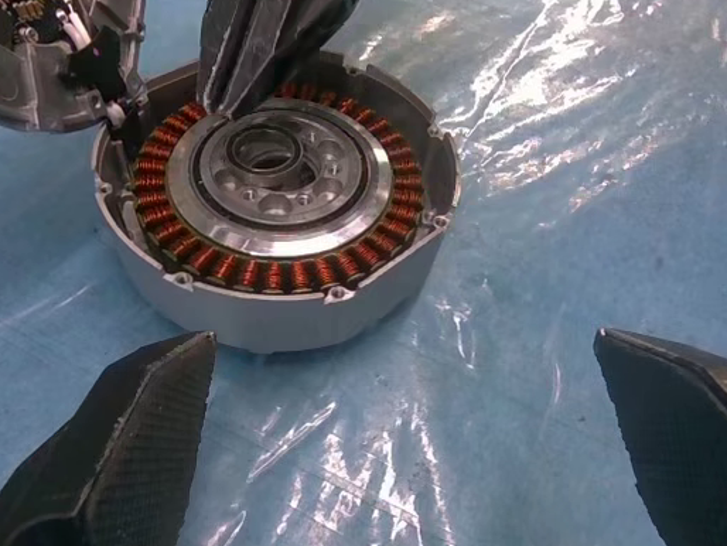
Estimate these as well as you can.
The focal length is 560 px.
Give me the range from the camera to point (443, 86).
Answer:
The camera is 22.4 centimetres from point (443, 86).
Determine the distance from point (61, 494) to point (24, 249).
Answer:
It comes to 12.0 centimetres.
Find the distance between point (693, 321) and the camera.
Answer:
Estimated at 16.9 centimetres.
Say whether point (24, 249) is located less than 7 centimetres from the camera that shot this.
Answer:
nope
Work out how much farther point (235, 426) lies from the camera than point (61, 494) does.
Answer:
About 7.4 centimetres further away.
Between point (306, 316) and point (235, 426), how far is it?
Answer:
About 3.4 centimetres apart.
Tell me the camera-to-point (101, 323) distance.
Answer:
That's 14.3 centimetres.
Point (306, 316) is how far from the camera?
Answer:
Looks like 12.2 centimetres.
